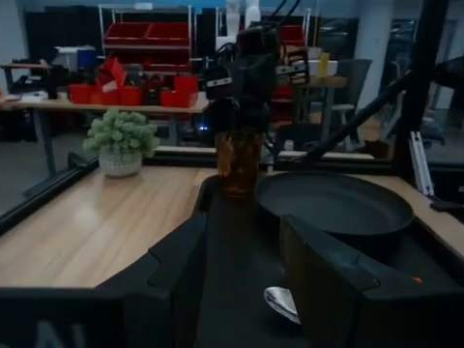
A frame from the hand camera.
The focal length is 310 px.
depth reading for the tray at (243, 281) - 376 mm
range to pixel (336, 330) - 69 mm
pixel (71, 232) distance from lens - 464 mm
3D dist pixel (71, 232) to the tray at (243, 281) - 274 mm
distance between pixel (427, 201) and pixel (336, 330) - 666 mm
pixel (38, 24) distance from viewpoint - 4572 mm
